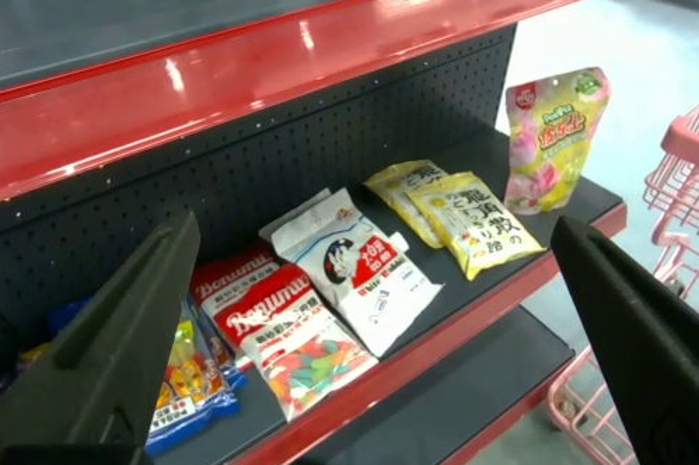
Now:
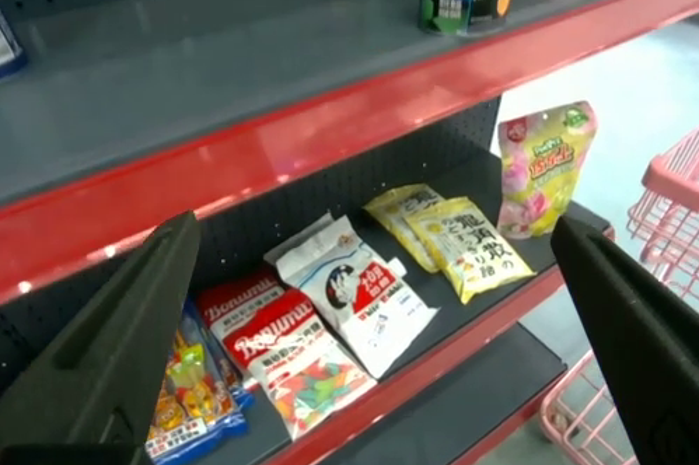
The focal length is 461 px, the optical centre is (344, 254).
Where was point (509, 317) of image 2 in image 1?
[516, 295]
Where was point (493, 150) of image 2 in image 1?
[500, 122]
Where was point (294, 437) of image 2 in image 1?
[290, 418]
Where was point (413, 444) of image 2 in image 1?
[416, 432]
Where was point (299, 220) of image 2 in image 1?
[296, 194]
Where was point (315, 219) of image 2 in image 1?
[313, 194]
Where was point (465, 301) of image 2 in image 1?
[471, 277]
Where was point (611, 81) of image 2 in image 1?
[615, 68]
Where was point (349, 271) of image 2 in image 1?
[348, 244]
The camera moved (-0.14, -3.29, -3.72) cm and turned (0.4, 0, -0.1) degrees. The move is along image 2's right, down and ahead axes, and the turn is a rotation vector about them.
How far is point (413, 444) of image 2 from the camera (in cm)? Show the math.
Same point in image 1: (416, 432)
Lens distortion: small
Without the rotation = (416, 432) rotated by (-0.4, 0, 0.1) degrees = (416, 436)
Disparity in y = 436 - 444 = -8 px, too small to triangulate
Estimated depth ≈ 92.8 cm
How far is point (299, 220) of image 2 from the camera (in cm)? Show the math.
Same point in image 1: (296, 194)
Lens distortion: small
Without the rotation = (296, 194) rotated by (-0.4, 0, 0.1) degrees = (296, 197)
Disparity in y = 197 - 220 = -23 px
Pixels from centre = 197 - 254 = -57 px
Depth = (focal length · move down - pixels from centre · move ahead) / disparity = (461 · (-3.29) - (-57) · (-3.72)) / (-23) = (-1516.69 - 212.04) / (-23) = -1728.73 / (-23) = 75.2 cm
